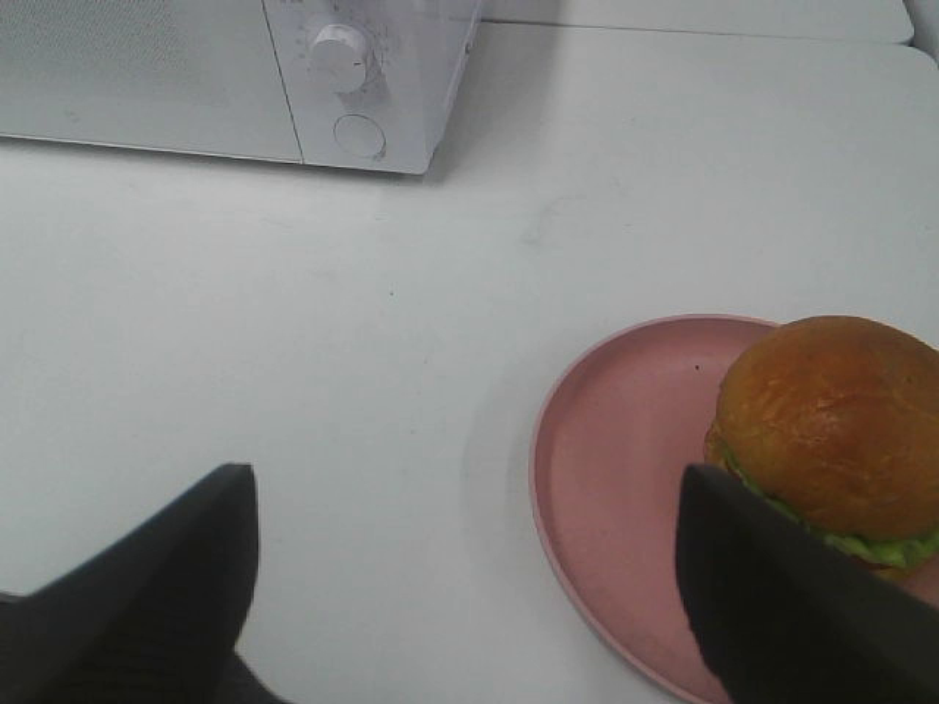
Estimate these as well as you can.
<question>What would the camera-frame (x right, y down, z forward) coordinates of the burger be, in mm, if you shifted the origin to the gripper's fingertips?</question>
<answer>(144, 9, 171)</answer>
